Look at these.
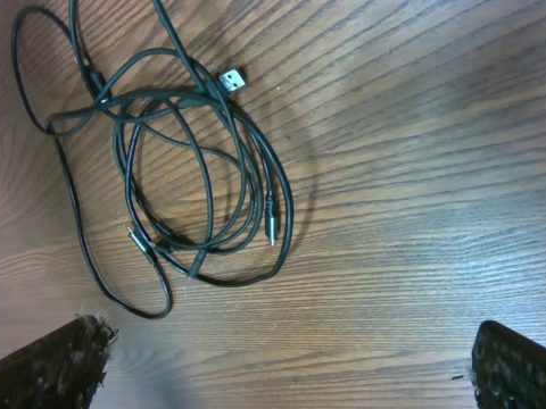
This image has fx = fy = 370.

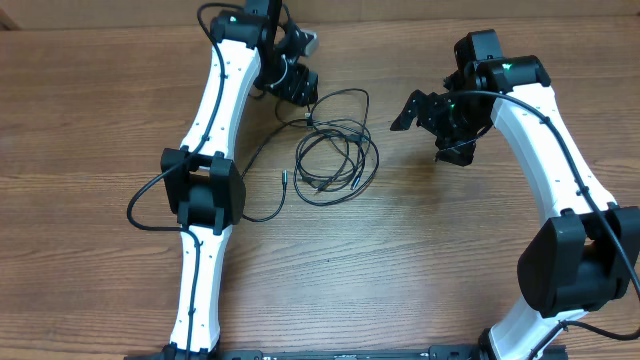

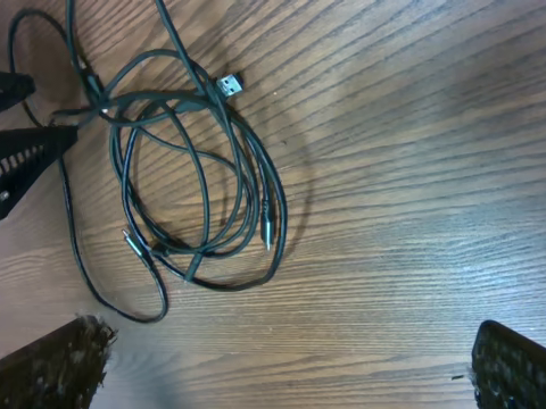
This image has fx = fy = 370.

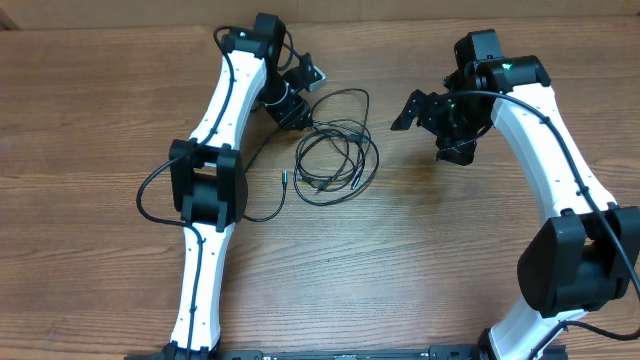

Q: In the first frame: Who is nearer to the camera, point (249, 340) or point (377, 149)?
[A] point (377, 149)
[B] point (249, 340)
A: A
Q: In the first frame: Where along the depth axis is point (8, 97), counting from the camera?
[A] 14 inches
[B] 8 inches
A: A
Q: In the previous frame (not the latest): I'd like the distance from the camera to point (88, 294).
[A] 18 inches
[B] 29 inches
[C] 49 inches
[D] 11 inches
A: A
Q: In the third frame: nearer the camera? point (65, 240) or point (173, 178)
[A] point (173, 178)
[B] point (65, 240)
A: A
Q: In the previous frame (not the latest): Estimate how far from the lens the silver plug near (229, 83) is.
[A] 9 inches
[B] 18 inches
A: A
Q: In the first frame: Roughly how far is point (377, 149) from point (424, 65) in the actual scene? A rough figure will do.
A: 2 inches
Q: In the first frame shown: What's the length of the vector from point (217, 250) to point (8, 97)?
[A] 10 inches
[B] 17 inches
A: A
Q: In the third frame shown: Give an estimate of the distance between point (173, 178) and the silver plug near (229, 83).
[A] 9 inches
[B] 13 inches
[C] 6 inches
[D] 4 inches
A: D
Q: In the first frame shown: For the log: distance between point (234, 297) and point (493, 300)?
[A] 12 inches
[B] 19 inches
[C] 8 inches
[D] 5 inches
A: C
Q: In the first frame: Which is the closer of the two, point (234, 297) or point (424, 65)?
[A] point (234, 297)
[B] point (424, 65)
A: B
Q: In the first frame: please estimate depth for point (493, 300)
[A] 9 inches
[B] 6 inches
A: A
